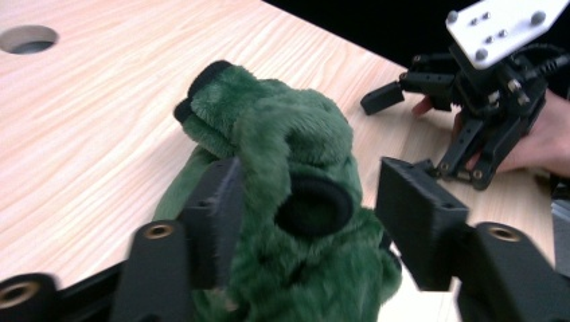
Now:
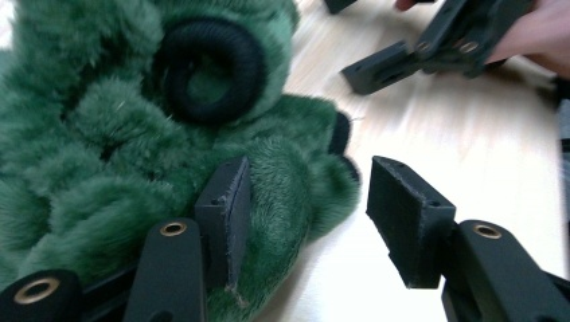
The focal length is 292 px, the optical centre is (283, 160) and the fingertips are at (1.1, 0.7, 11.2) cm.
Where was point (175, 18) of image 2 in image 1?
[294, 173]
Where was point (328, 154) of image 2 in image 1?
[379, 249]
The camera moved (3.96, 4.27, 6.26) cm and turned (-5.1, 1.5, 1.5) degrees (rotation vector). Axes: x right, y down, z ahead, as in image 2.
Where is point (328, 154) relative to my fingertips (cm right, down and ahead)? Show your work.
Match in image 1: (379, 249)
Lens distortion: small
With the camera's turn undone = (379, 249) rotated by (5.1, -1.5, -1.5) degrees = (370, 218)
Parallax in y = 218 - 154 = 64 px
Pixels from centre = 218 - 160 = 58 px
Depth = (focal length * move down - pixels from centre * move ahead) / parallax = (292 * 4.27 - 58 * 6.26) / 64 = (1246.84 - 363.08) / 64 = 883.76 / 64 = 13.8 cm
Right of the camera = (x - centre x) * depth / focal length = (328 - 283) * 13.8 / 292 = 2.1 cm
Down from the camera = (y - centre y) * depth / focal length = (154 - 160) * 13.8 / 292 = -0.3 cm
From the fingertips = (right, down, depth) - fingertips = (2.1, -0.3, 13.8) - (1.1, 0.7, 11.2) = (1.0, -1.0, 2.6) cm
Is that point where the fingertips would close? no
